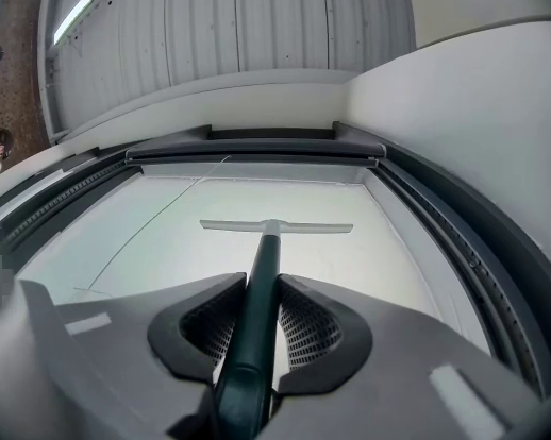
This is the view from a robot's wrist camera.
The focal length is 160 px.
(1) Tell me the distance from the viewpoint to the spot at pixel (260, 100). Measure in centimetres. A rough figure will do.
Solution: approx. 87 centimetres
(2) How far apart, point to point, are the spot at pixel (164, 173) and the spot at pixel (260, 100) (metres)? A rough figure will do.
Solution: approx. 0.80 metres
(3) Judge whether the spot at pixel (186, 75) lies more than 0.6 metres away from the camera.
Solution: yes
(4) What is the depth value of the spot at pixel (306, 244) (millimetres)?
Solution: approx. 243 millimetres
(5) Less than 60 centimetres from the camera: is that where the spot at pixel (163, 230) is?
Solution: yes
